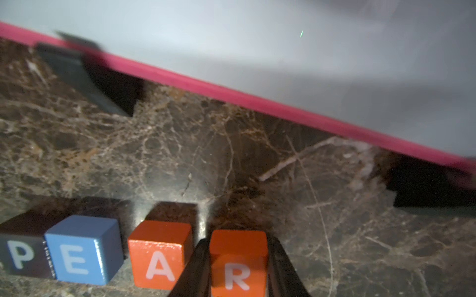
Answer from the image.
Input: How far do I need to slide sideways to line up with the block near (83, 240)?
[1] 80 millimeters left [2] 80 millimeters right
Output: 1
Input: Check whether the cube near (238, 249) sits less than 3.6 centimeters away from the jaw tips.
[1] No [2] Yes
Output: 2
